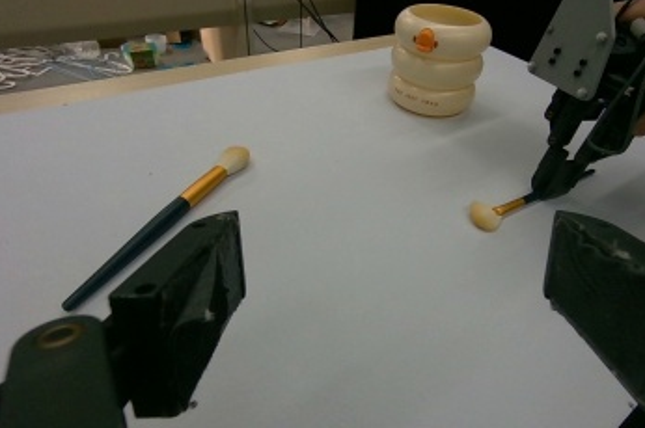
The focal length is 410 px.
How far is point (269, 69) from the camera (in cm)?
51.8
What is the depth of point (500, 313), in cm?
26.1
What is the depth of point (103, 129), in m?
0.380
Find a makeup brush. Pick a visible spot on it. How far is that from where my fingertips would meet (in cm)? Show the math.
Where the fingertips would meet: pixel (397, 231), depth ≈ 11.4 cm
Makeup brush: pixel (233, 160), depth ≈ 33.9 cm
Forward = object depth - fingertip depth = 33.9 - 11.4 = 22.5 cm
Right of the fingertips ≈ -11.8 cm
Down from the fingertips ≈ -4.4 cm
Total distance = sqrt(forward^2 + right^2 + down^2) = sqrt(22.5^2 + (-11.8)^2 + (-4.4)^2) = 25.8 cm
